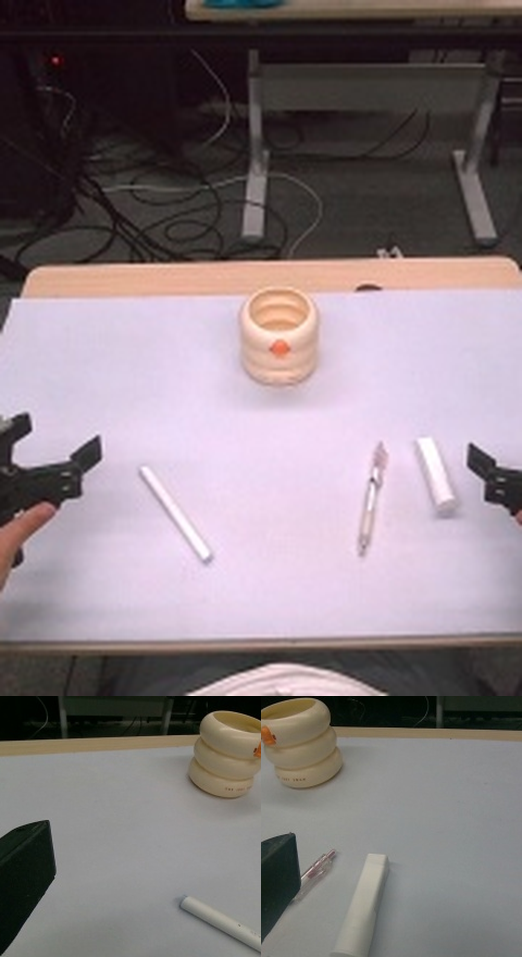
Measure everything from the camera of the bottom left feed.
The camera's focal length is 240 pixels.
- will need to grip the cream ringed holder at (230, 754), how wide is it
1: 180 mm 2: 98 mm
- 2
